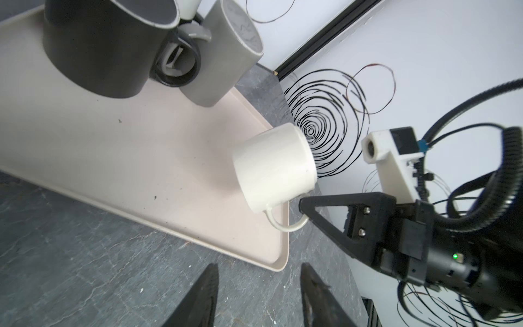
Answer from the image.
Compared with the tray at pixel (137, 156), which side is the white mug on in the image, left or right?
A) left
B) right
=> B
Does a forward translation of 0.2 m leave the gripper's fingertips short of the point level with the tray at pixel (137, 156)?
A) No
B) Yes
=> A
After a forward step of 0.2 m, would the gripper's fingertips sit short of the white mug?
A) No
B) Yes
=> A
